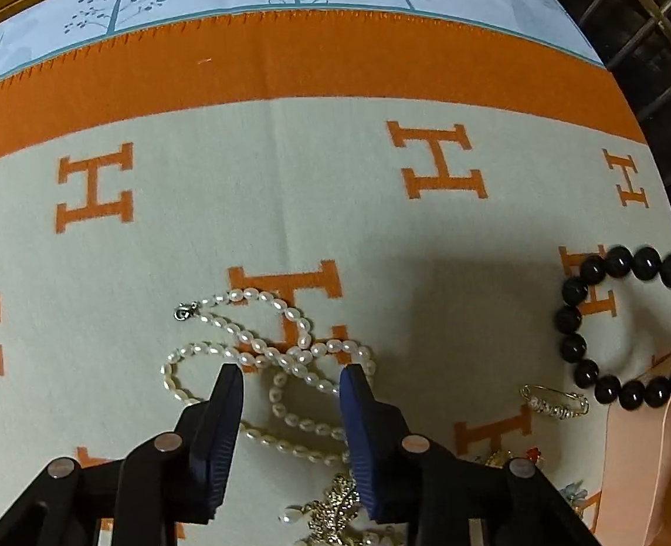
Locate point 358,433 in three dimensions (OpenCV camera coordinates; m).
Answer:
(0.007, 0.042, 0.088)

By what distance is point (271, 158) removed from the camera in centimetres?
15.9

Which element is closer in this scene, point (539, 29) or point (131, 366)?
point (131, 366)

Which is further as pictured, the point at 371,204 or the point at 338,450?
the point at 371,204

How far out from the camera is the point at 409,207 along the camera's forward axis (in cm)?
16.4

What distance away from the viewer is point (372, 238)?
6.20 inches

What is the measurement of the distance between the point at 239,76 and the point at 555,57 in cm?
24.9

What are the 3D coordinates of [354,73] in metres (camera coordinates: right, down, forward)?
(0.013, -0.109, 0.177)

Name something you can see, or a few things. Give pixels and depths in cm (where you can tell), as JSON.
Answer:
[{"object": "gold bangle", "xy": [552, 402]}, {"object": "peach paper bag", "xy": [652, 474]}, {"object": "gold-and-pearl brooch", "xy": [347, 527], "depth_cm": 12.9}, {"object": "tangled pearl necklace", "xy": [288, 351]}, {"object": "bracelet", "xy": [582, 322]}]

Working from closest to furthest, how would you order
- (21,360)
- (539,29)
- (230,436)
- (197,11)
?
(230,436), (21,360), (197,11), (539,29)

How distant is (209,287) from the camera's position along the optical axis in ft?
0.468

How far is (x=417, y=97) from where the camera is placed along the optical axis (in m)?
0.179

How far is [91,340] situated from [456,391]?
0.538 feet

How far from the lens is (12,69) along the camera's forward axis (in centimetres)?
15.0

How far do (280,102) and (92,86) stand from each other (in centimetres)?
11.4

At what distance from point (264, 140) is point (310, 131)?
0.89 inches

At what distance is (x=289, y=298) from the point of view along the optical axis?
14.7 centimetres

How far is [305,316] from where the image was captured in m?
0.146
